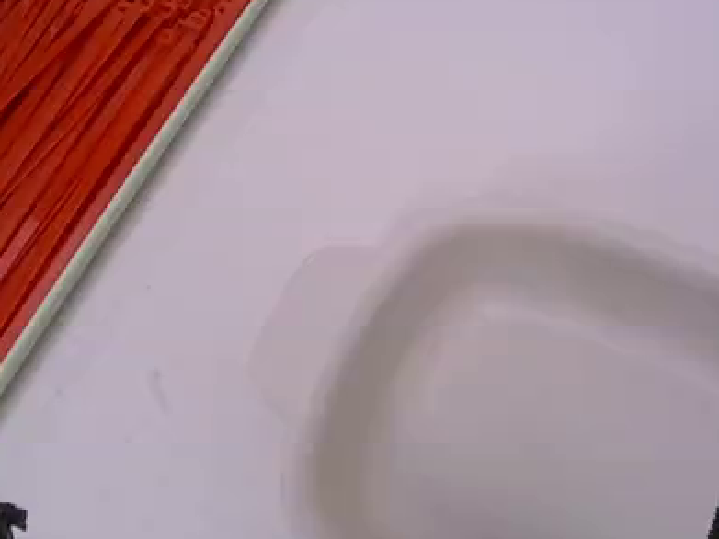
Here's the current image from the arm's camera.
Please tell me the depth of pixel <162, 429> as seen from the camera. A rough figure will do. 27 centimetres
What depth would a depth sensor at the camera report for the shallow white dish at <379, 258>? A rough figure will do. 24 centimetres
distance the shallow white dish at <379, 258> and pixel <497, 475>
A rough figure will do. 9 centimetres
I'm checking: pixel <37, 366> further than 20 centimetres from the camera? Return a boolean. true
